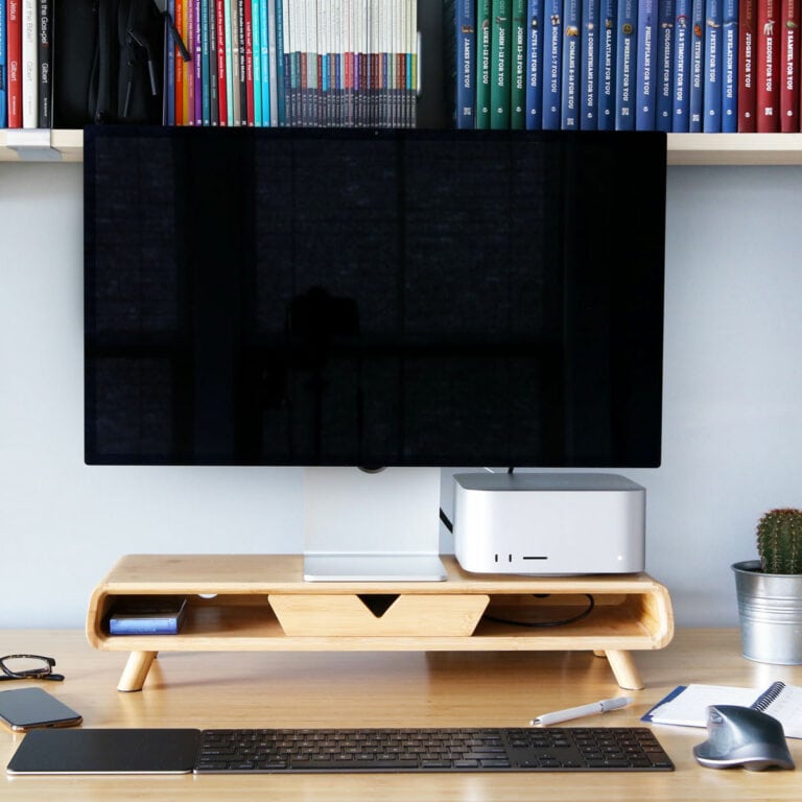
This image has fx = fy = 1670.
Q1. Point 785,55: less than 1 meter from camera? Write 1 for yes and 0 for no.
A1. 0

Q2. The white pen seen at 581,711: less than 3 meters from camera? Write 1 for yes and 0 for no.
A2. 1

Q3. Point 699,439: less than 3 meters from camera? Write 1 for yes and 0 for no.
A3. 1

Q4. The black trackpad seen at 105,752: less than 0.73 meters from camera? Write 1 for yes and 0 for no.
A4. 0

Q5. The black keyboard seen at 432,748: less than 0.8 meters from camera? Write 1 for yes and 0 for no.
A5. 0

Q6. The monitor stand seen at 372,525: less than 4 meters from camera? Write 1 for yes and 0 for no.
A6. 1

